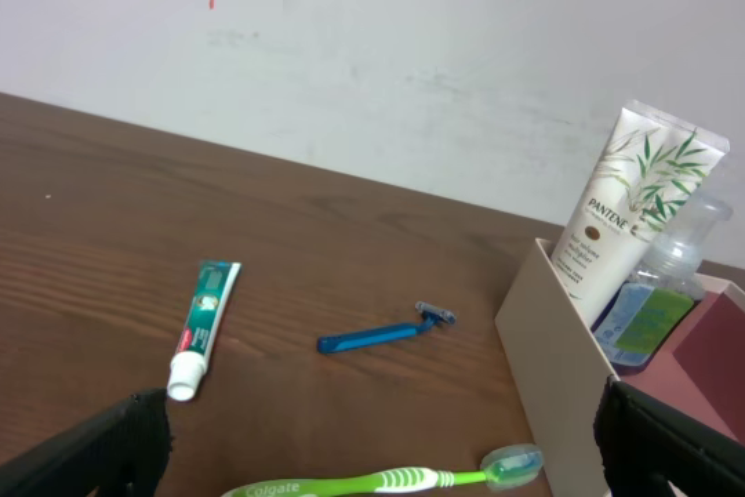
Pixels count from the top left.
- Is the tube at pixel [661, 156] less than 20 inches from the gripper's fingertips?
- yes
- Is the blue razor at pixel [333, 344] less than 19 inches from the gripper's fingertips?
- yes
- Is the green toothbrush less than 6.4 inches from the gripper's fingertips?
- no
